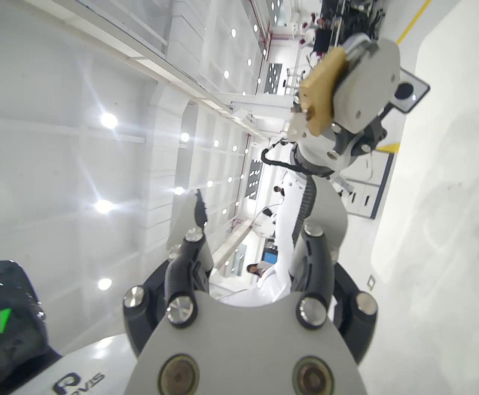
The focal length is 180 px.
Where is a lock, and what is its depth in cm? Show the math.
Location: (323, 92)
Edges: (299, 84), (332, 92)
Size in pixels = √((332 − 299)² + (92 − 84)²) = 34 px
Actual size ≈ 2.7 cm
Depth = focal length × actual size / size in pixels = 180 × 2.7 / 34 = 14.3 cm
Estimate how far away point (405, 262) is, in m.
0.357
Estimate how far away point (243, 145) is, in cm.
748.5
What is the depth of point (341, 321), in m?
0.077
